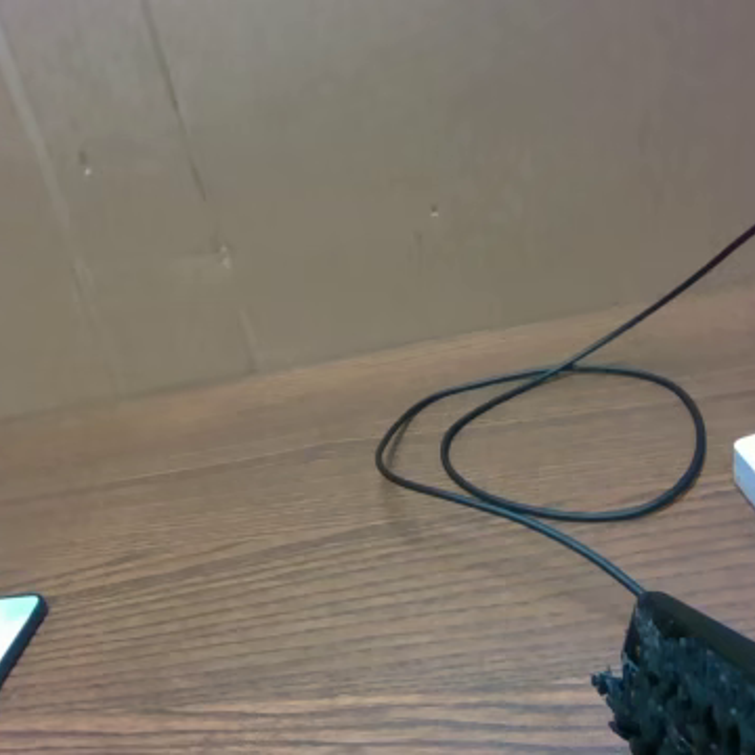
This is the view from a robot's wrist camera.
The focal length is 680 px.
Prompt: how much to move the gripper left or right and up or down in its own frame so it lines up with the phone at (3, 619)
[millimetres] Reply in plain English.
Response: To center the phone at (3, 619) on the tool axis, the gripper moves 178 millimetres left and 231 millimetres down.

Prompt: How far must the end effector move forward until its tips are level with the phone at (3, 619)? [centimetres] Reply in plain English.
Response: In the pointing direction, the distance still to close between the jaws and the phone at (3, 619) is 23.5 centimetres.

